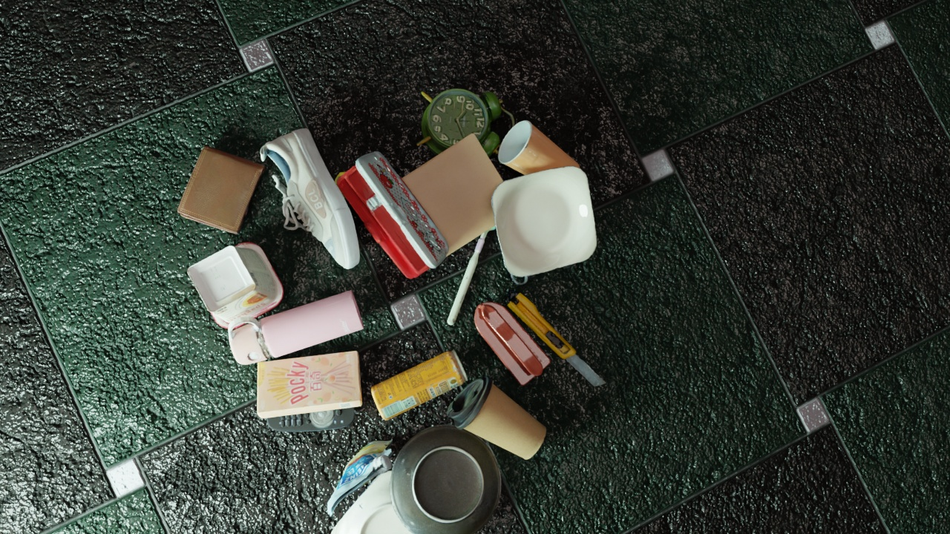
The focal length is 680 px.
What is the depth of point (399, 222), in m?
1.001
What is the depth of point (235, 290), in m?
0.975
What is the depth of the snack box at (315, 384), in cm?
106.1
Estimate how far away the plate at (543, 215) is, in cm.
110.2
